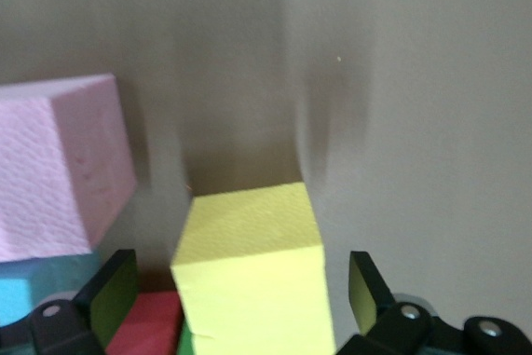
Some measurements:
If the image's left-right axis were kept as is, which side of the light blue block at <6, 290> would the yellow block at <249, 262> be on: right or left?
Right
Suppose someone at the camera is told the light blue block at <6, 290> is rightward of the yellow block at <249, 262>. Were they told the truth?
No
